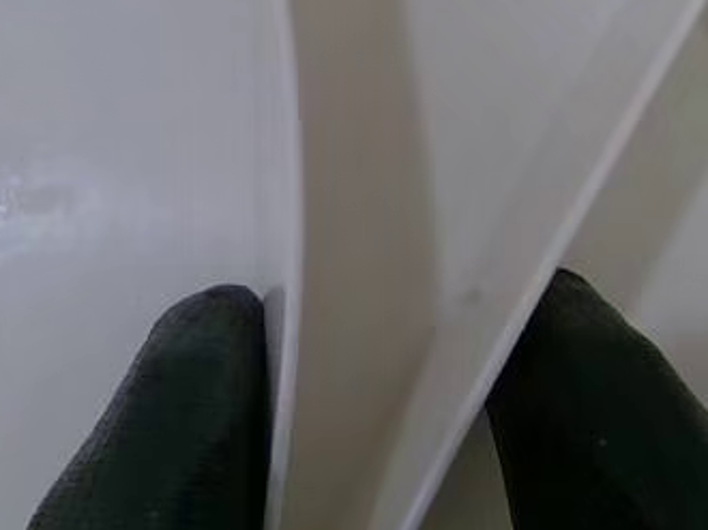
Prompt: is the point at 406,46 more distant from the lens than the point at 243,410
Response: Yep.

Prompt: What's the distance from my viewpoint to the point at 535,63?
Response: 11.9 centimeters.

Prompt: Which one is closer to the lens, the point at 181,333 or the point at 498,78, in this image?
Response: The point at 181,333.

